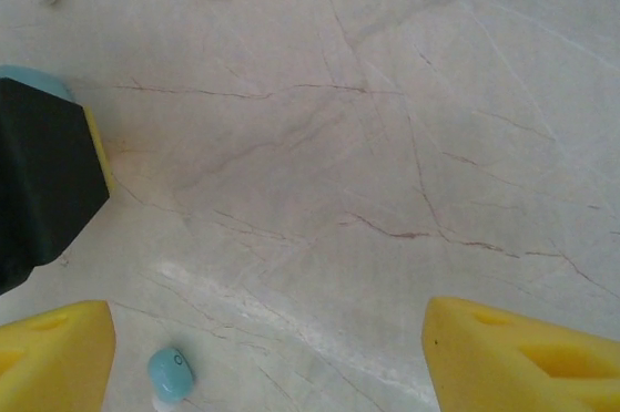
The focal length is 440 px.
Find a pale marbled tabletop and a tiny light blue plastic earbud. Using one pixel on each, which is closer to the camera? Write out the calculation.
Pale marbled tabletop: at (409, 113), depth: about 15.1 cm
Tiny light blue plastic earbud: at (171, 374), depth: about 17.9 cm
Comparison: 15.1 < 17.9
Closer to the camera: pale marbled tabletop
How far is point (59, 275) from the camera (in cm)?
21.3
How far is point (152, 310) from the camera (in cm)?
19.3
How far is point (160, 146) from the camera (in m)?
0.189
